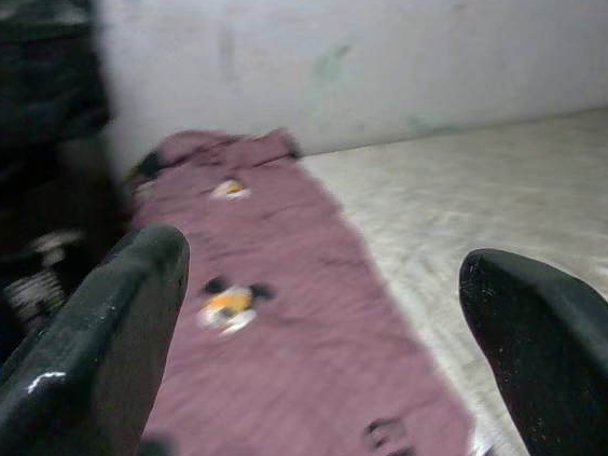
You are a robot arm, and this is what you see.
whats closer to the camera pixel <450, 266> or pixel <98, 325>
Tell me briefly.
The nearer one is pixel <98, 325>.

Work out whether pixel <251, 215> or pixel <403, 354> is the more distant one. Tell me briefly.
Pixel <251, 215> is farther.

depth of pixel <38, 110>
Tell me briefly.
32.6 inches, roughly.

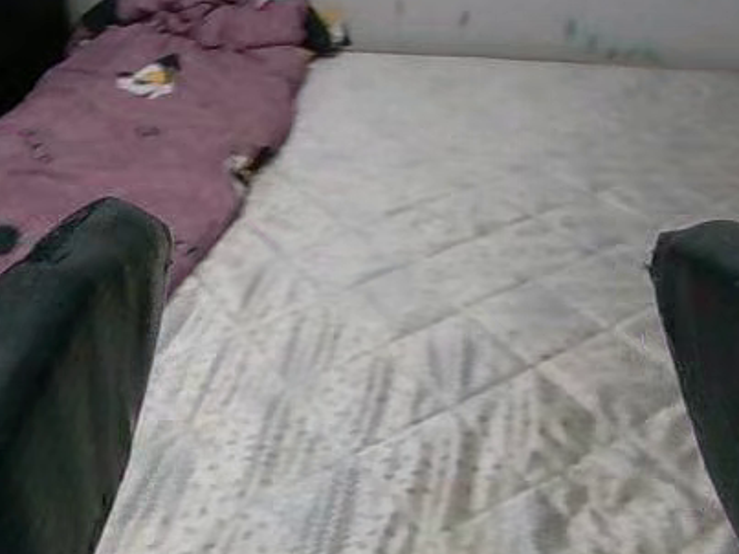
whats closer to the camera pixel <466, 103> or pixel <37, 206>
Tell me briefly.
The nearer one is pixel <37, 206>.

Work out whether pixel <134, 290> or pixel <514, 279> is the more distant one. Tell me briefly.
Pixel <514, 279> is farther.

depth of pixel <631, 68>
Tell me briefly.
48.9 inches, roughly.

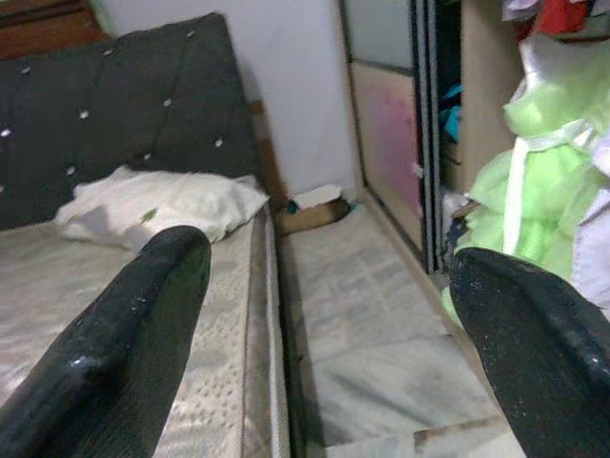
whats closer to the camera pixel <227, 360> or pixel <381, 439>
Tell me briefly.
The nearer one is pixel <227, 360>.

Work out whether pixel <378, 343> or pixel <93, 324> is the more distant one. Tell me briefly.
Pixel <378, 343> is farther.

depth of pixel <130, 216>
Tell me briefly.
40.9 inches, roughly.

